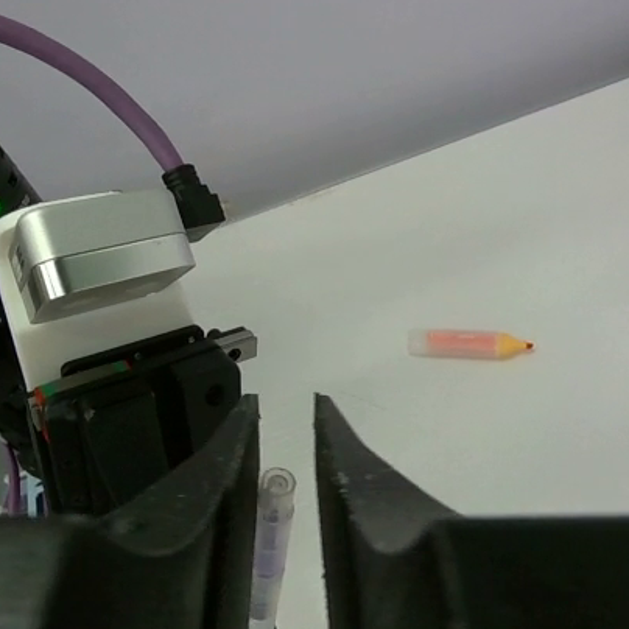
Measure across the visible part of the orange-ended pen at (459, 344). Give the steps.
Actual size ≈ 10.4 cm
Opposite edges: (408, 342), (534, 348)
Apparent size = sqrt((534 - 408)^2 + (348 - 342)^2) = 126 px
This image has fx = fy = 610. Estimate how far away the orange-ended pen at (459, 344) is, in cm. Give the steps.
Depth = focal length * actual size / apparent size = 610 * 10.4 / 126 = 50.3 cm
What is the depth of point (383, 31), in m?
0.622
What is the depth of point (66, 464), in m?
0.188
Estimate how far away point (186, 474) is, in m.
0.097
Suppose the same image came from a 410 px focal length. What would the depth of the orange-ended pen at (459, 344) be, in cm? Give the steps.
Depth = focal length * actual size / apparent size = 410 * 10.4 / 126 = 33.8 cm
